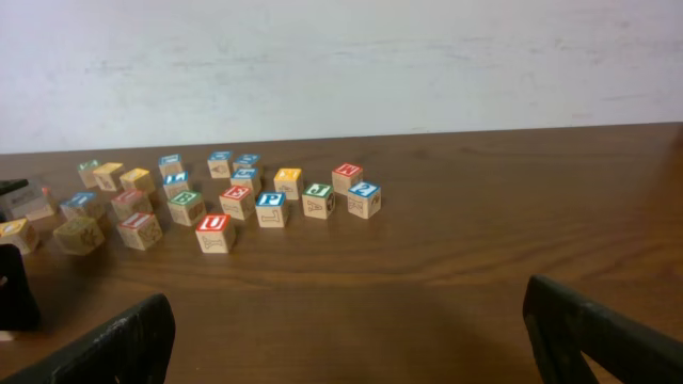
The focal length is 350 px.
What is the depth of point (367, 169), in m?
0.517
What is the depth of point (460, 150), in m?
0.546
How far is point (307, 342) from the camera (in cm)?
27.5
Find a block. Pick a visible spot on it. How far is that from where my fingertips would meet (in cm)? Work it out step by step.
Where the fingertips would meet: at (337, 317), depth: about 9.5 cm
Block: at (215, 230), depth: about 35.9 cm
Forward = object depth - fingertip depth = 35.9 - 9.5 = 26.4 cm
Right of the fingertips: about -12.7 cm
Down from the fingertips: about 0.7 cm
Total distance = sqrt(forward^2 + right^2 + down^2) = sqrt(26.4^2 + (-12.7)^2 + 0.7^2) = 29.3 cm
